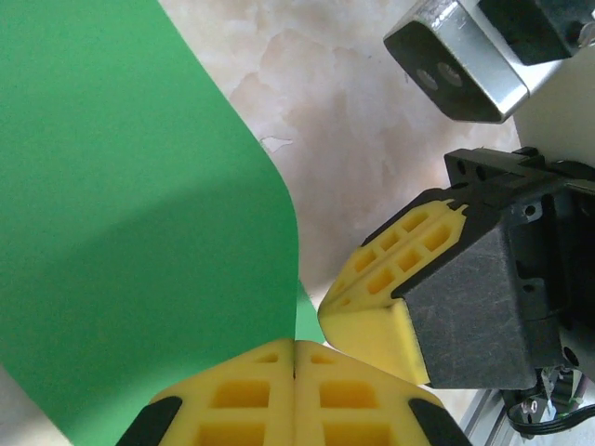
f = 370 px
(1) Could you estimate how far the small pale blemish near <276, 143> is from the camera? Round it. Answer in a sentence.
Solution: The range from the camera to the small pale blemish near <276, 143> is 16cm.
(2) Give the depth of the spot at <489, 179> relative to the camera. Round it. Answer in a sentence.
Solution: The range from the camera to the spot at <489, 179> is 13cm.
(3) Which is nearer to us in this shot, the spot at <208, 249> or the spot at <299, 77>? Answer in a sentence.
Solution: Between the spot at <208, 249> and the spot at <299, 77>, the lens is nearest to the spot at <208, 249>.
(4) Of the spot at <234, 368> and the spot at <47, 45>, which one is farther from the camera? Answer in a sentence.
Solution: Of the spot at <47, 45> and the spot at <234, 368>, the one with the larger depth is the spot at <47, 45>.
